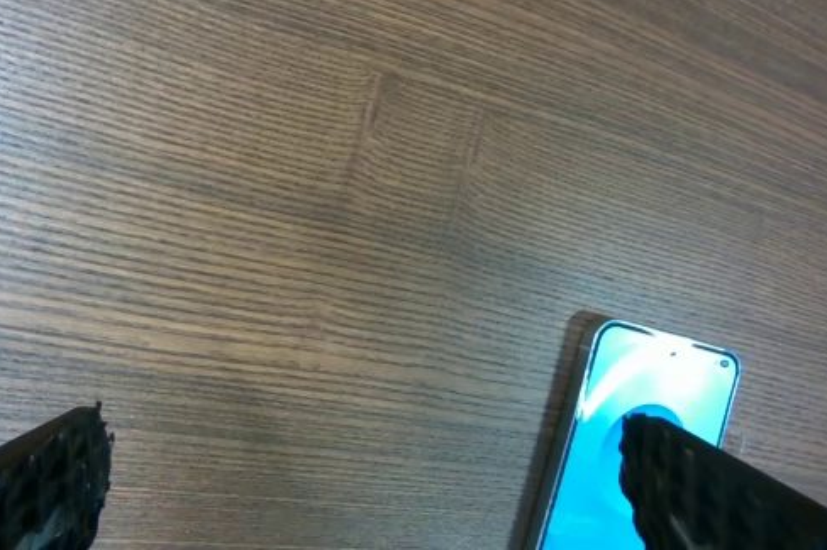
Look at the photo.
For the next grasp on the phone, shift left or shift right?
right

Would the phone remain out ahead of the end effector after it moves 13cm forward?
nope

